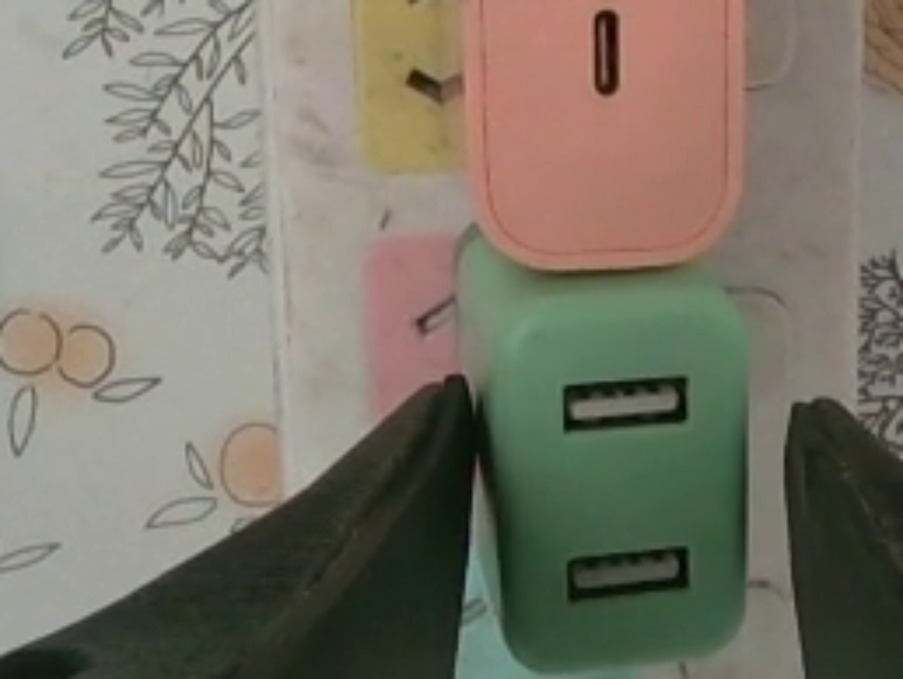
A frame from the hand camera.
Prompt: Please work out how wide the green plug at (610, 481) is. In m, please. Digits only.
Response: 0.026

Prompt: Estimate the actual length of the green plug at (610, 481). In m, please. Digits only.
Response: 0.041

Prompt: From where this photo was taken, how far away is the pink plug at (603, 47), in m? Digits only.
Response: 0.133

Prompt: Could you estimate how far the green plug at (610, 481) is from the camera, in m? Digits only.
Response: 0.137

